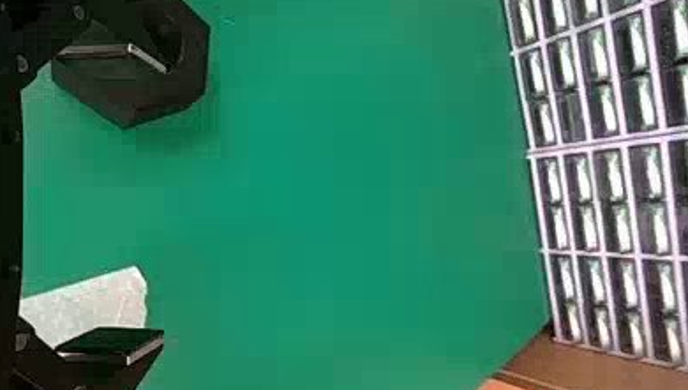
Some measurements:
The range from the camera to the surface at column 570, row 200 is 58 cm.
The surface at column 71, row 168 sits 25 cm from the camera.
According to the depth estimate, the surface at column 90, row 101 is 25 cm from the camera.
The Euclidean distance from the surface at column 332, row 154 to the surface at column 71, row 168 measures 22 cm.
